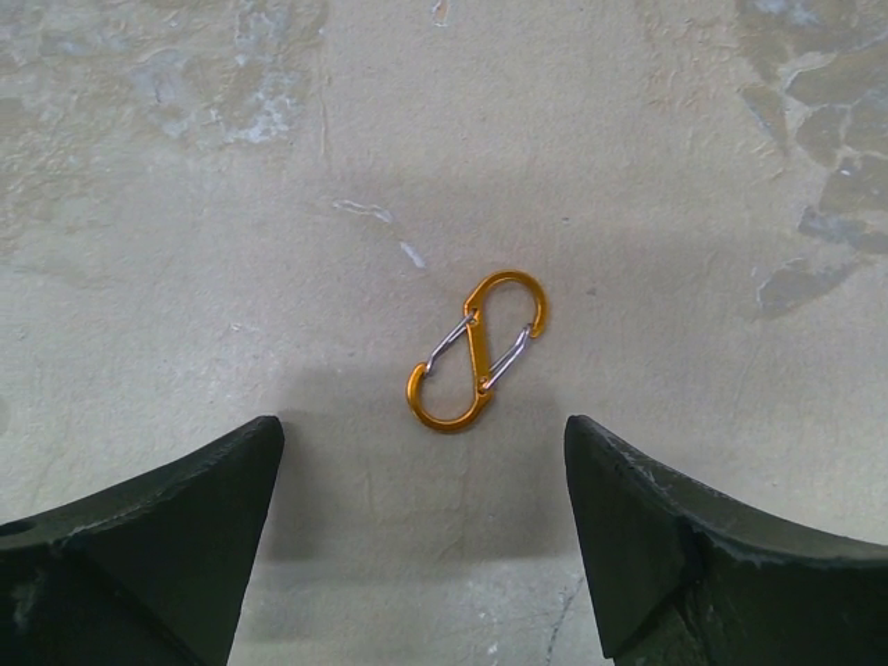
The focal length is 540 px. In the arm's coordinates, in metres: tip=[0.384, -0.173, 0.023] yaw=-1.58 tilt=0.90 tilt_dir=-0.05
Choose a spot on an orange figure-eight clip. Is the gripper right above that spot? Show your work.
Orange figure-eight clip: pixel (475, 351)
Going straight down, the gripper lands at: (421, 426)
Gap right in the picture ≈ 0.016 m
Gap up in the picture ≈ 0.021 m
Picture right, in the arm's axes = (cos(yaw), sin(yaw)) = (cos(-1.58), sin(-1.58)) = (-0.009, -1.000)
Picture up, in the arm's axes = (-sin(yaw), cos(yaw)) = (1.000, -0.009)
Move = gap right × picture right + gap up × picture up = 0.016 × (-0.009, -1.000) + 0.021 × (1.000, -0.009) = (0.021, -0.016) m
Target = tip + move = (0.384, -0.173) + (0.021, -0.016) = (0.405, -0.189) m
Length of the move = √(0.021² + (-0.016)²) = 0.026 m
Lined up (within 0.02 m)? 0.026 ≥ 0.02, so no
